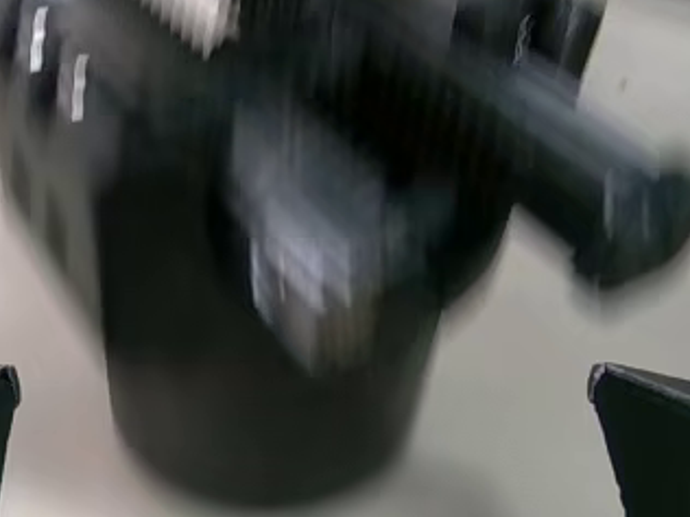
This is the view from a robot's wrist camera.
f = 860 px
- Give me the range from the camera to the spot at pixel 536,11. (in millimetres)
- The spot at pixel 536,11 sits about 86mm away.
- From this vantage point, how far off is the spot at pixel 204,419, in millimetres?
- Looks like 110mm.
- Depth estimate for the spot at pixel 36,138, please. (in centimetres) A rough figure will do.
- I'd say 9cm.
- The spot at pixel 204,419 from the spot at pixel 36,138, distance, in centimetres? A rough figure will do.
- About 4cm apart.
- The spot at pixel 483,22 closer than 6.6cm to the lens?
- No
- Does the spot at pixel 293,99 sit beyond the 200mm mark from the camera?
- No
